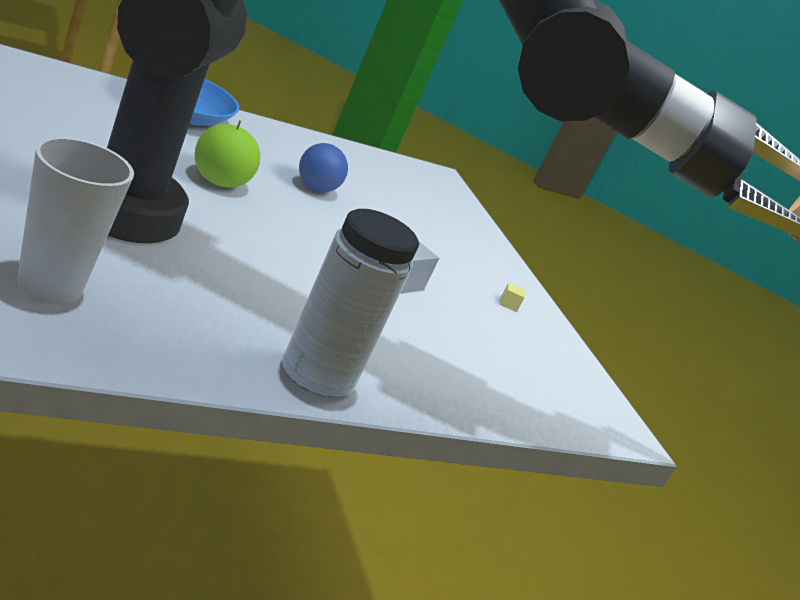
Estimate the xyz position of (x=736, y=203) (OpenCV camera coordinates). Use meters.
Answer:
(0.255, -0.073, 0.750)

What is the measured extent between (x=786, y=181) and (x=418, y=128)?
55.82 inches

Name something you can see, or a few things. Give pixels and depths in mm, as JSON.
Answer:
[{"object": "jar", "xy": [350, 302], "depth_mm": 750}, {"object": "ball", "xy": [323, 167], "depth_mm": 1112}]

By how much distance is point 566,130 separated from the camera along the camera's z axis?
3.734 m

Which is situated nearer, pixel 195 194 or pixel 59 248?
pixel 59 248

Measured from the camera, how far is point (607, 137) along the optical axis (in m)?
3.796

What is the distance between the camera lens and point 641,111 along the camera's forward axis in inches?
29.32

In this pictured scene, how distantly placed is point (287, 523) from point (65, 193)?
3.504 feet

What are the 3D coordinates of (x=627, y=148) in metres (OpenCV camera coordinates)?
(0.897, -0.598, 3.901)

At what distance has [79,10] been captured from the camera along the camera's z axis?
264.7 cm

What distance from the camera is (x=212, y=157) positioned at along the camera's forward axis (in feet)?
3.335

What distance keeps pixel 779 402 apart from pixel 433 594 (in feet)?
5.661

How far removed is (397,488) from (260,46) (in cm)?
252.7

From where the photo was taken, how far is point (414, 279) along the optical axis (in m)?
1.015

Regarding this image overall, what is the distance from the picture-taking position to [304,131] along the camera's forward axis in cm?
130.2

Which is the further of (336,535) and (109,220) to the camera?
(336,535)

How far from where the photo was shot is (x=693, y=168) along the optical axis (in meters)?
0.756

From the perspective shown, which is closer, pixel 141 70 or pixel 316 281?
pixel 316 281
